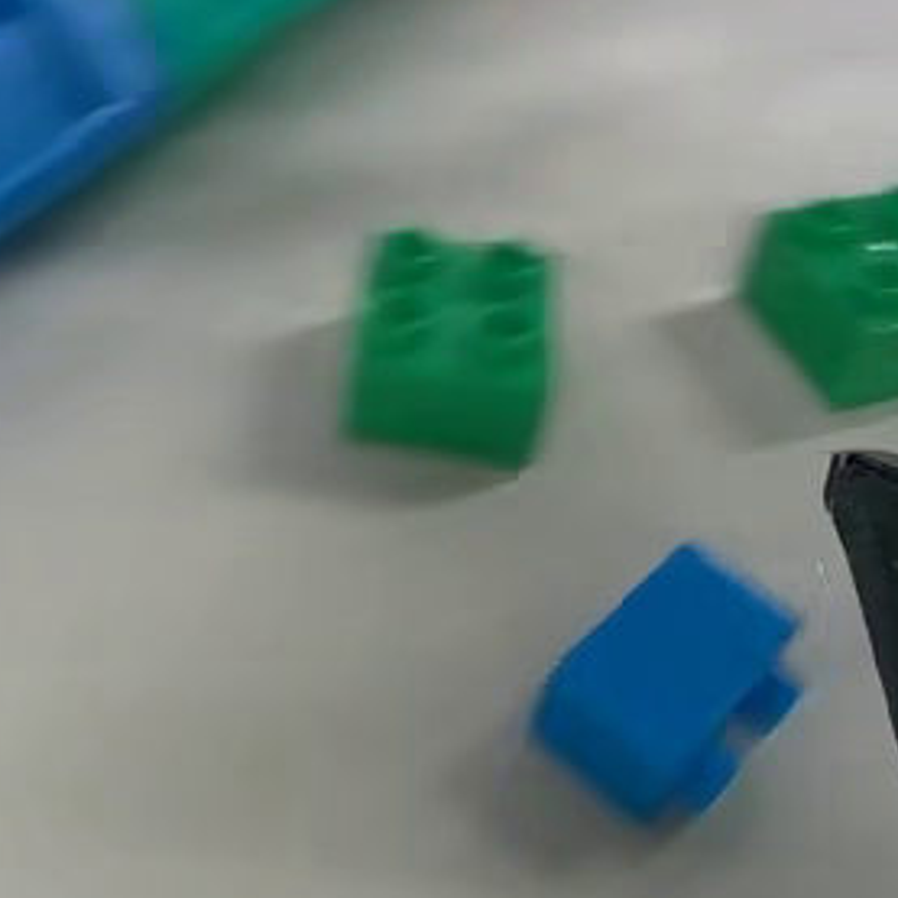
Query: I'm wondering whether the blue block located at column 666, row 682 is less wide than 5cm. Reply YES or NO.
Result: YES
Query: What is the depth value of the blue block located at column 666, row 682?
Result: About 16.3cm
